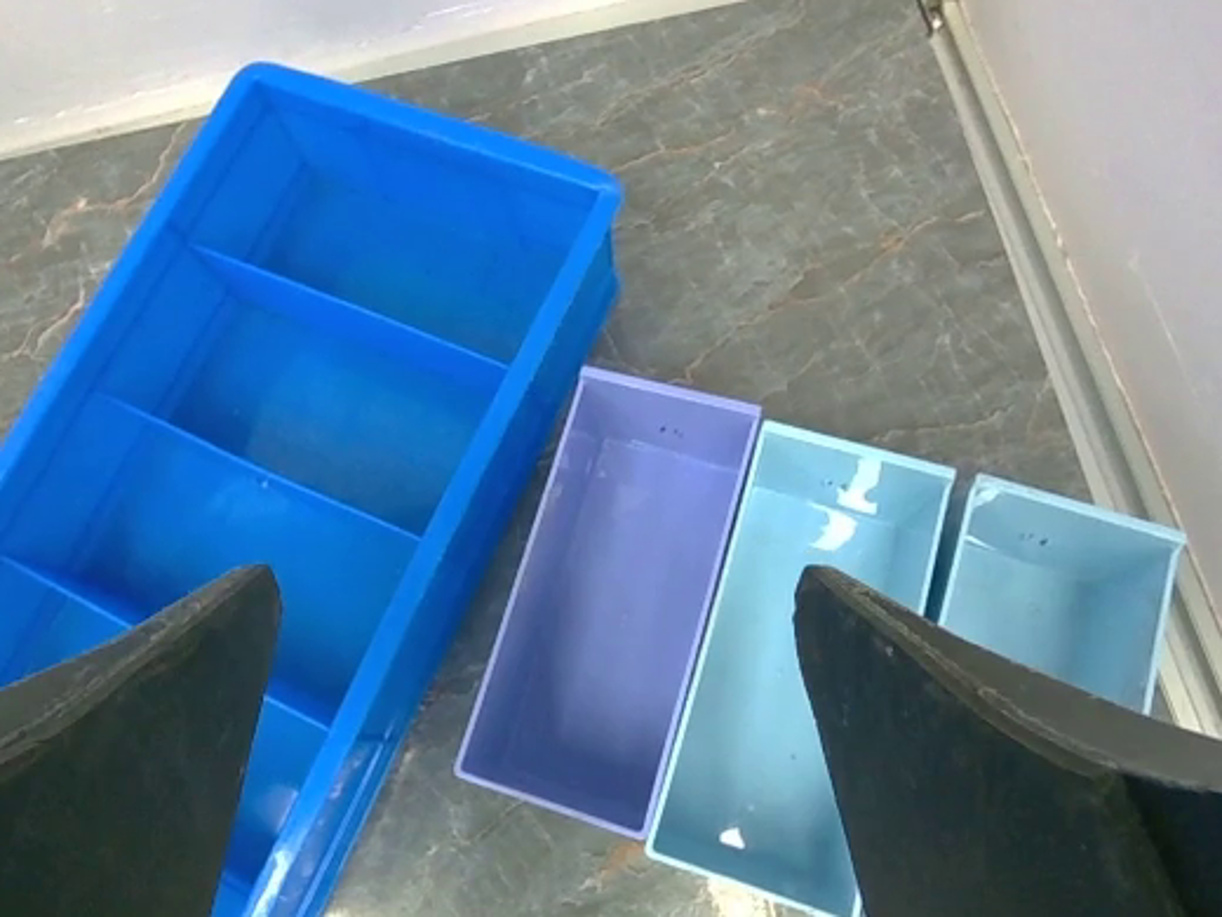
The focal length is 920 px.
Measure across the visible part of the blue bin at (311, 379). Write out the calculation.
Real span: about 20.6 cm
Edge pixels: (55, 363), (459, 613)
Span in the image = sqrt((459 - 55)^2 + (613 - 363)^2) = 475 px
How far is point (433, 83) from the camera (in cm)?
52.4
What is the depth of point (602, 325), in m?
0.457
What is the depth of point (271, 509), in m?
0.449
